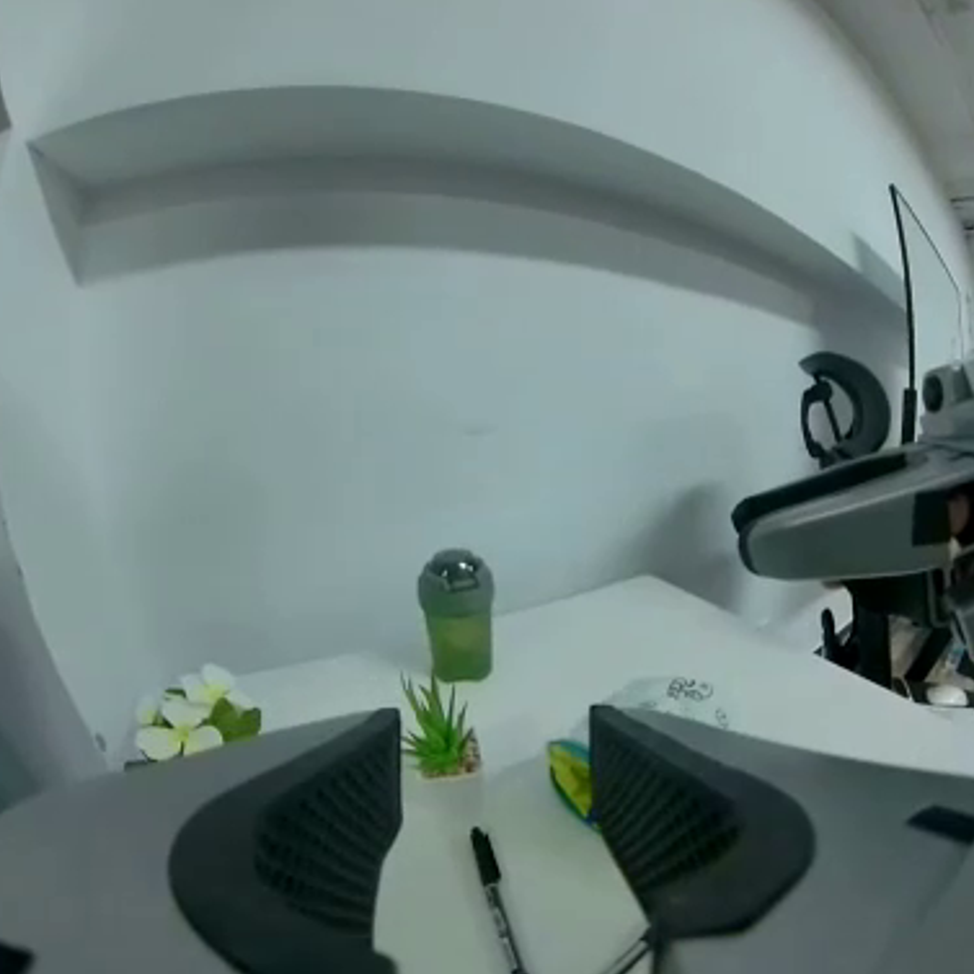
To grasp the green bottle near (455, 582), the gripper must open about 2.8 inches.
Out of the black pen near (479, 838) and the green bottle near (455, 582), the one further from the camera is the green bottle.
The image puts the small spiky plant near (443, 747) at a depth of 10.8 inches.
